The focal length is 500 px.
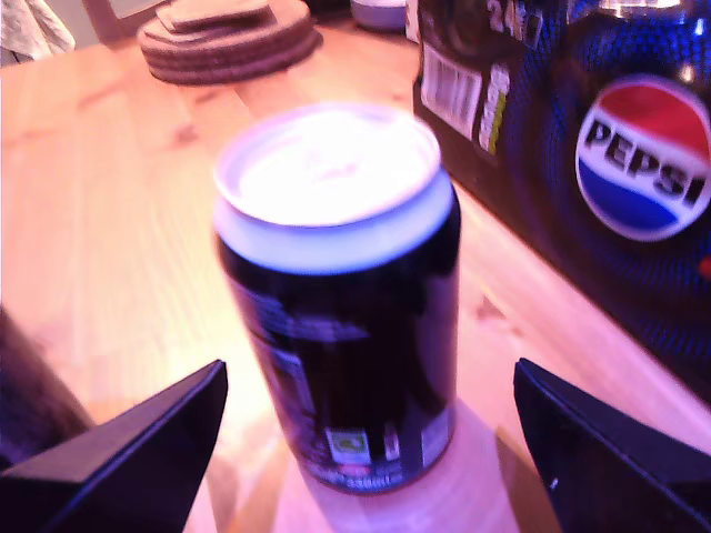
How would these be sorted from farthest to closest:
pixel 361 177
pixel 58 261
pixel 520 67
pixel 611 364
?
pixel 58 261 > pixel 520 67 > pixel 611 364 > pixel 361 177

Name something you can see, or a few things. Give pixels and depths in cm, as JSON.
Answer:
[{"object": "can", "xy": [339, 300], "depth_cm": 11.0}]

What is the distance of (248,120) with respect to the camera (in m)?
0.420

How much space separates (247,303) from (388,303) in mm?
35

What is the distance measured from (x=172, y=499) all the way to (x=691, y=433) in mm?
173

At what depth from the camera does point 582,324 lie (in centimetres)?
22.1

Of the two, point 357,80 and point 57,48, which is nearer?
point 357,80

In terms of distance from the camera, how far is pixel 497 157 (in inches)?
10.30

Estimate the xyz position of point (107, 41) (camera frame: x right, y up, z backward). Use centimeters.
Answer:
(-32.4, 28.9, -63.9)

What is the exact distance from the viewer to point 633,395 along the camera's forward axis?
0.192m

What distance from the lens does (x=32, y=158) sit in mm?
405

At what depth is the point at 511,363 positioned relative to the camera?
209 millimetres

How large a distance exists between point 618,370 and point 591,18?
136 mm

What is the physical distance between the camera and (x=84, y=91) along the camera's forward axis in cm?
51.2

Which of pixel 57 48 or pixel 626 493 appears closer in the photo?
pixel 626 493

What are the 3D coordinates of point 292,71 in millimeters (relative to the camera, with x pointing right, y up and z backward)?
(-69, 194, -494)

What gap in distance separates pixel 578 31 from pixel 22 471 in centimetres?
21.8

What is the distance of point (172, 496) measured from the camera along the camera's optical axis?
0.102m
